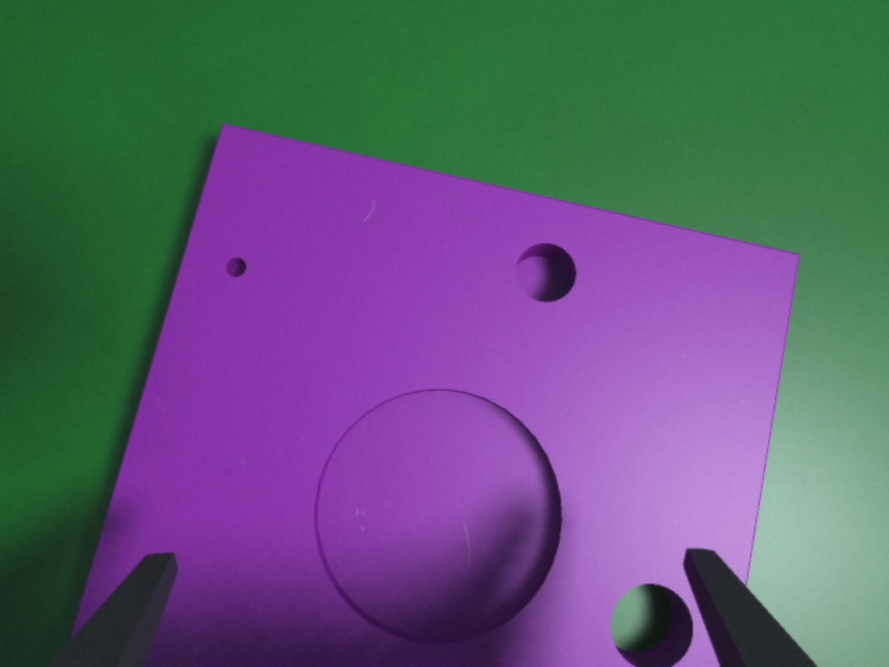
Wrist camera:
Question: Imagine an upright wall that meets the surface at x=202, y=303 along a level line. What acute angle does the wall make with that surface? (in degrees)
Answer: 90

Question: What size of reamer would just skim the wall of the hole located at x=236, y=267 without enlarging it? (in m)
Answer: 0.004

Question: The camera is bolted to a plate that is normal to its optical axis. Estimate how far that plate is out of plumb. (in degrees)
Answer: 81

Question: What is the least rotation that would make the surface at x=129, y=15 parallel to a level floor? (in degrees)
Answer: 0

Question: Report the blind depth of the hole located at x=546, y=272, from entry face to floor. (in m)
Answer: 0.011

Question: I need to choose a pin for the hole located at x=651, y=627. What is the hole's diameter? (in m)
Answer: 0.017

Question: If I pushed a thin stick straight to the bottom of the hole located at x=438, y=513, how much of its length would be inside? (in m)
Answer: 0.005

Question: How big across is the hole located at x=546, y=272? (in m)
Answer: 0.013

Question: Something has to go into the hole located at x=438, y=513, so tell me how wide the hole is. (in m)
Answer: 0.050

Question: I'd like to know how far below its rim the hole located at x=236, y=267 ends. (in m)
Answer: 0.006

